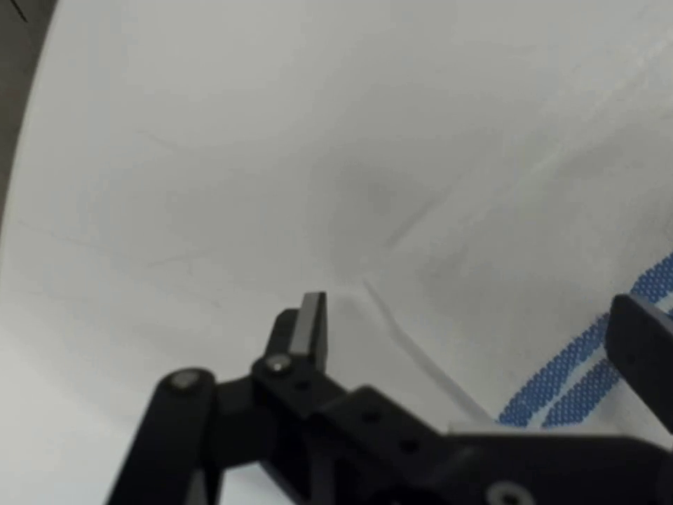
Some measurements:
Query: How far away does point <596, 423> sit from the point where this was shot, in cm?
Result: 16.6 cm.
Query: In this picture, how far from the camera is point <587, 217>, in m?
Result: 0.164 m.
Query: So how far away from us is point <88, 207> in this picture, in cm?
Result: 18.5 cm.
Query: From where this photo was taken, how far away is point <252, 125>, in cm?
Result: 17.5 cm.
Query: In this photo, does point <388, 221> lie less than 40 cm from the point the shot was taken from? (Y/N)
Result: Y.
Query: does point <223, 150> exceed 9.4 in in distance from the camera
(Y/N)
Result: N.
